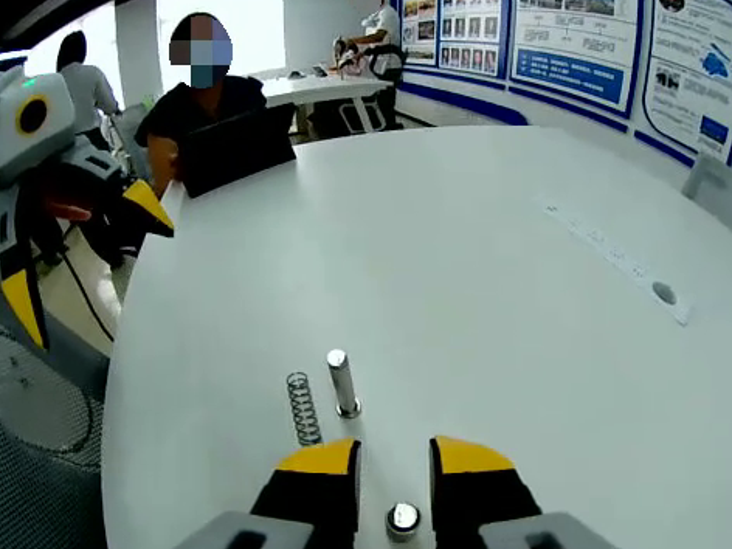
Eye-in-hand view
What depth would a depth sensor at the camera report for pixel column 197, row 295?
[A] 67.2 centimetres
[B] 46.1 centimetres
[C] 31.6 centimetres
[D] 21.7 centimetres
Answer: C
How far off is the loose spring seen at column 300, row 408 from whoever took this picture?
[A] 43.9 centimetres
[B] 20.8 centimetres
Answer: B
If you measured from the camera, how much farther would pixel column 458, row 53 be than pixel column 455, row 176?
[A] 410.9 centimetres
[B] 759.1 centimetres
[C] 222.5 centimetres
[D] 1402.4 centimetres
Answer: C
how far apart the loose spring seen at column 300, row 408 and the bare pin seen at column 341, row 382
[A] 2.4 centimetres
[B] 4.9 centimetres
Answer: B
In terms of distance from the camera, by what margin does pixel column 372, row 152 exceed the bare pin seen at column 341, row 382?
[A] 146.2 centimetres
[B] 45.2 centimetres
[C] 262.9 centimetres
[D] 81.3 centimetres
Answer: B
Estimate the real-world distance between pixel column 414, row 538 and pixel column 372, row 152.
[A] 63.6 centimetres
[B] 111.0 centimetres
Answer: A
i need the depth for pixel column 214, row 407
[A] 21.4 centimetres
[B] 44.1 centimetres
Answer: A
